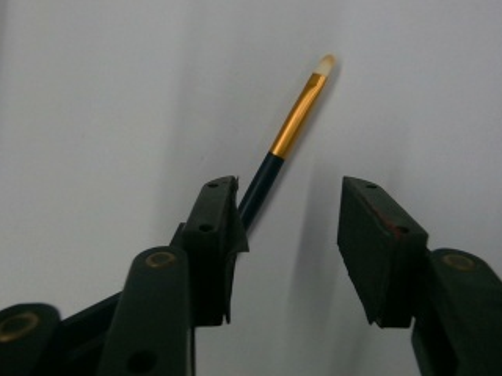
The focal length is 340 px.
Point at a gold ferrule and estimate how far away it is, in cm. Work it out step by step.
Location: (289, 133)
Edges: (277, 156), (320, 76)
Size in the image = sqrt((320 - 277)**2 + (156 - 76)**2) = 91 px
Actual size ~ 3.6 cm
Distance = focal length * actual size / size in the image = 340 * 3.6 / 91 = 13.5 cm
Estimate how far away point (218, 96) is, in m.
0.149
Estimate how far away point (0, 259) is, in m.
0.185
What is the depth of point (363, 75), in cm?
13.3
